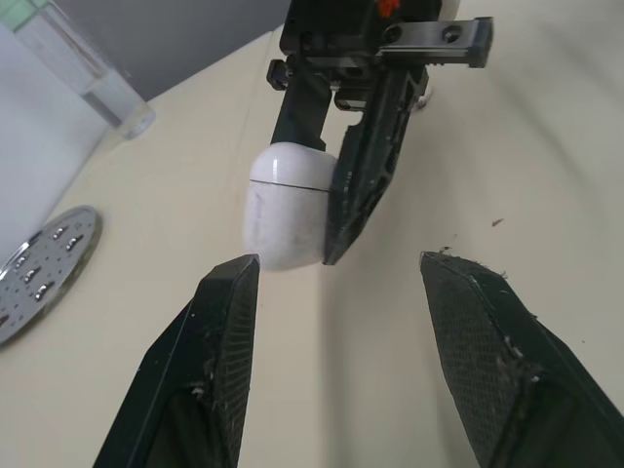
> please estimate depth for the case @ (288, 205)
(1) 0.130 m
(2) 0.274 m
1
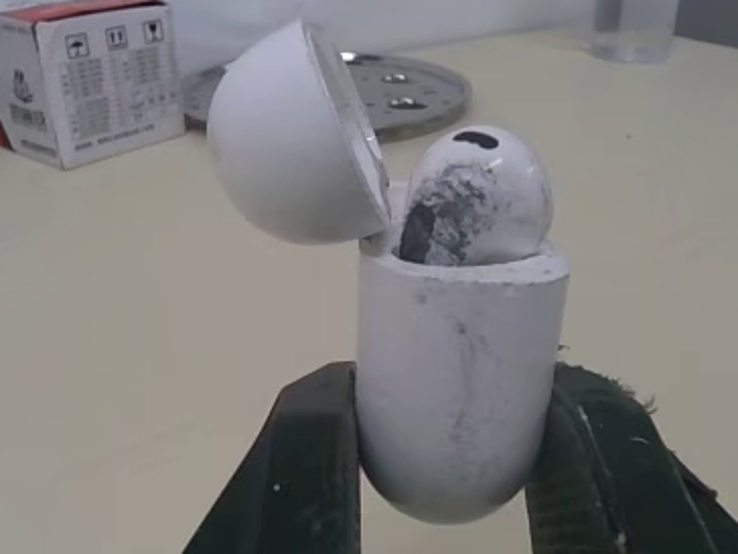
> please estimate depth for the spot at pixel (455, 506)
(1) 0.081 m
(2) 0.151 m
1
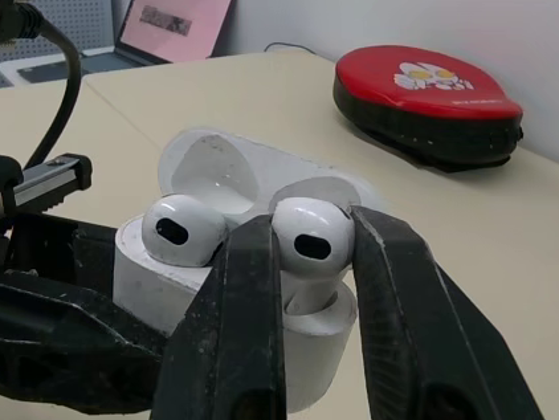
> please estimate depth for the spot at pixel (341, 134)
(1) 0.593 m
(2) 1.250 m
1
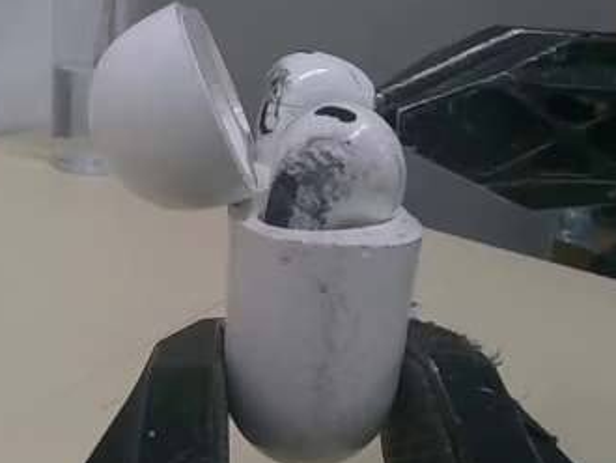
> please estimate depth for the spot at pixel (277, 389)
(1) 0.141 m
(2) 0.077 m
2
